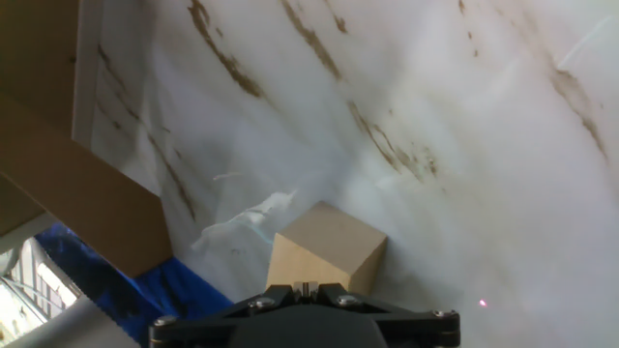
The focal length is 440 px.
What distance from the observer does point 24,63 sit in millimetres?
371

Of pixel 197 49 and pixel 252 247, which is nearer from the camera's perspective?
pixel 197 49

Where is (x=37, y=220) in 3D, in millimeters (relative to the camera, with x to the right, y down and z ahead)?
(-299, 55, 477)

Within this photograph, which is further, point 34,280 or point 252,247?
point 34,280

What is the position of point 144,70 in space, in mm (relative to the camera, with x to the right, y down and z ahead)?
(-155, -92, 404)

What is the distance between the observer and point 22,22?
0.350m

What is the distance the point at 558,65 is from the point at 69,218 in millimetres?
383

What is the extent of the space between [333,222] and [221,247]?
0.154m

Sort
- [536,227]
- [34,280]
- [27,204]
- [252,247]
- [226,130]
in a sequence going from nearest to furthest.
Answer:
1. [536,227]
2. [226,130]
3. [252,247]
4. [27,204]
5. [34,280]

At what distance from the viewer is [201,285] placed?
44.7cm

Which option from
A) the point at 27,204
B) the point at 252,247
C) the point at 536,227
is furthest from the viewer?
the point at 27,204

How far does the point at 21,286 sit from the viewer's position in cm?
75.6

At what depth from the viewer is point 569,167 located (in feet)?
0.771

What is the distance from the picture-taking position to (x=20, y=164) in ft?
1.144

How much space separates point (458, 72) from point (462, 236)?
0.103 m

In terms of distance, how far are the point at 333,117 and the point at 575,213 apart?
0.518ft

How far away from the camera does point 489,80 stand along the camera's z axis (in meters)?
0.244

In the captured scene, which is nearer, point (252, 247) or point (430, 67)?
point (430, 67)

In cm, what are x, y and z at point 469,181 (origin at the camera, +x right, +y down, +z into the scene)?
(9.6, 0.7, 26.7)

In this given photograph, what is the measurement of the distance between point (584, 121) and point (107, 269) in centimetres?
48.3

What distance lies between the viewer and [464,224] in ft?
0.909

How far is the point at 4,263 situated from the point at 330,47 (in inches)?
29.41

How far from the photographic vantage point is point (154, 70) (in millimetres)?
397
